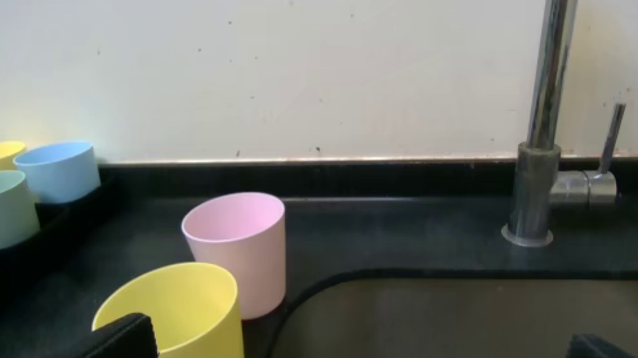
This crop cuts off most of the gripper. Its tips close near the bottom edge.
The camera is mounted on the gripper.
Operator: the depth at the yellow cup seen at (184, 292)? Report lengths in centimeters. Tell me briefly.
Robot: About 27.2 centimetres from the camera.
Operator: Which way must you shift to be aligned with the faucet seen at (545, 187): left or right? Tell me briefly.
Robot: Looks like right.
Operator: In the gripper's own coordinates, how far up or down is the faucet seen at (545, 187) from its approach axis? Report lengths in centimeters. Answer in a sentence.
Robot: The up/down offset of the faucet seen at (545, 187) from the tool axis, in gripper coordinates, is 10.4 centimetres down.
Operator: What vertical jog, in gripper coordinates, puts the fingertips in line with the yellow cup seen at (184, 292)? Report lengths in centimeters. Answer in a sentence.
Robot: Move 10.6 centimetres down.
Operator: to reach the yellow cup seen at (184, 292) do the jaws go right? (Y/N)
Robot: N
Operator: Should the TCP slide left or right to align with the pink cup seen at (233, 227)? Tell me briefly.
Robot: Left, I think.
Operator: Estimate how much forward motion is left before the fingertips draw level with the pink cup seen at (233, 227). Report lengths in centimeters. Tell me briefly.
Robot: Approximately 23.2 centimetres.
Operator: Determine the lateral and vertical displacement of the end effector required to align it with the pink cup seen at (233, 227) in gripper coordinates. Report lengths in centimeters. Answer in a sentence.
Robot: It's 11.1 centimetres left and 11.5 centimetres down in the gripper's frame.
